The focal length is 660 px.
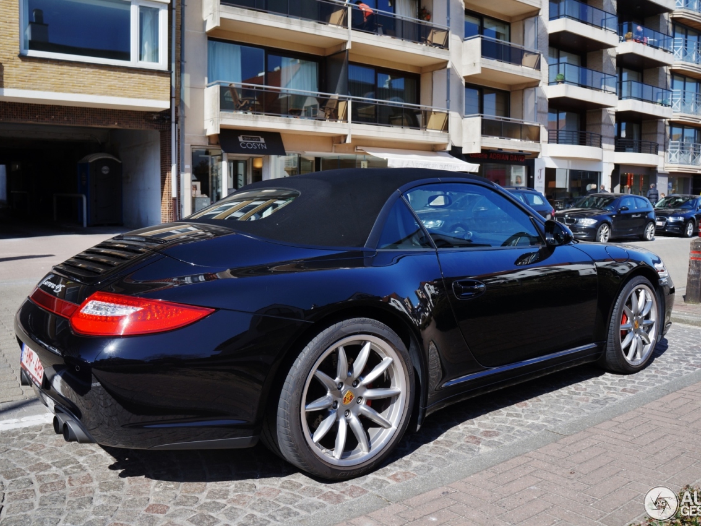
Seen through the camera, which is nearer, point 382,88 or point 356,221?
point 356,221

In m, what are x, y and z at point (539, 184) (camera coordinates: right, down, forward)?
(9.14, -3.81, 32.11)

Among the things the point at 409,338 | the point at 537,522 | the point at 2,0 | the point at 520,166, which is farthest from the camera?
the point at 520,166

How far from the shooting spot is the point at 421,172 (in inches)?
156

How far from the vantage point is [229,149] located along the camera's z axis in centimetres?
2163

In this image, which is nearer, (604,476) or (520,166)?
(604,476)

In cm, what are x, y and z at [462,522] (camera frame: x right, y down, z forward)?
(45, 106, 270)

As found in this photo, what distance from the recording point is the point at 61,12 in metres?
18.1

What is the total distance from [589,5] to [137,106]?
25.9 meters

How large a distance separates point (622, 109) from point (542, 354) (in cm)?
3630

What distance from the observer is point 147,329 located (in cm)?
264

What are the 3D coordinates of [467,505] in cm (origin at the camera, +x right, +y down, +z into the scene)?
(50, 104, 285)

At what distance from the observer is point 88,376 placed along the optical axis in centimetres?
264

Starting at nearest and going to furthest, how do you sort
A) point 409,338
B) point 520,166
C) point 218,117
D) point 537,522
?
1. point 537,522
2. point 409,338
3. point 218,117
4. point 520,166

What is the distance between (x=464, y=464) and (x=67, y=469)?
195 cm

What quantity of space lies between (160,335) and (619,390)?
3348mm

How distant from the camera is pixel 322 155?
2473cm

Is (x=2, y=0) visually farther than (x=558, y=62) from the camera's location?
No

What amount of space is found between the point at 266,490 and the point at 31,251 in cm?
1377

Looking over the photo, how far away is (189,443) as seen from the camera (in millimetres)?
2746

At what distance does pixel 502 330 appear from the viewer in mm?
3796

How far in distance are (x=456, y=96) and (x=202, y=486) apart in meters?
27.3

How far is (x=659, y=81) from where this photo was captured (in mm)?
40383
